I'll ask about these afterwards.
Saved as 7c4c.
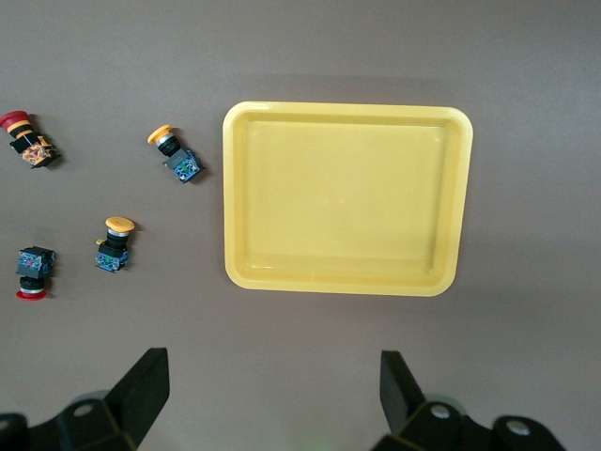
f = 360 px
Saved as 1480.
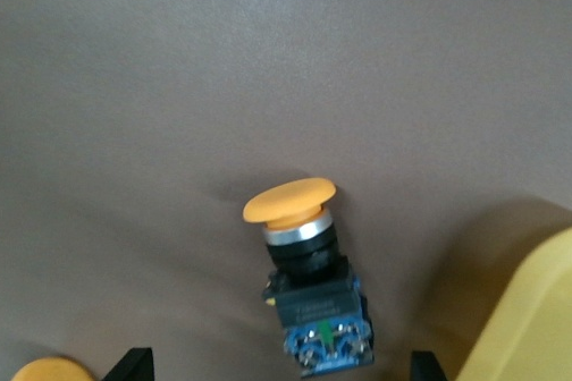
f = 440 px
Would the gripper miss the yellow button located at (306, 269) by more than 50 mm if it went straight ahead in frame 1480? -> no
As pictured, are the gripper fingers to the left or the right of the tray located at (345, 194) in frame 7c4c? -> left
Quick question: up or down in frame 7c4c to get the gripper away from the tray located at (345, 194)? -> down
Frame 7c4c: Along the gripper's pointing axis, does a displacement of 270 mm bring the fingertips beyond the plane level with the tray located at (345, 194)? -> no
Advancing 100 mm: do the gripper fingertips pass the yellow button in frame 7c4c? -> no
